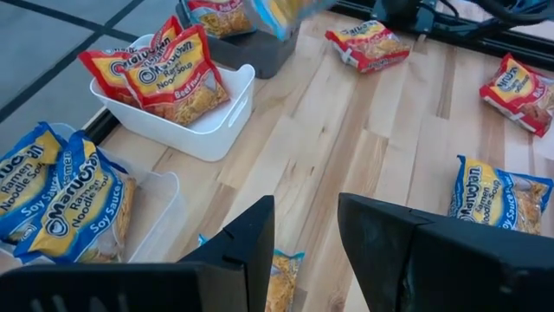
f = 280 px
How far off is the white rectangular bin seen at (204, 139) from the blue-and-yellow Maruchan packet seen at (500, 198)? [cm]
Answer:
38.4 cm
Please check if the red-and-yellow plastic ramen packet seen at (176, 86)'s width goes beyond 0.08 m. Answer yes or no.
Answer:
Yes
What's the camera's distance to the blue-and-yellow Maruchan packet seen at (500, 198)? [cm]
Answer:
35.4 cm
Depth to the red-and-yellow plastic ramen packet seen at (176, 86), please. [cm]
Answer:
39.4 cm
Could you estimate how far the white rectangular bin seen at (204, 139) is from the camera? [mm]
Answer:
352 mm
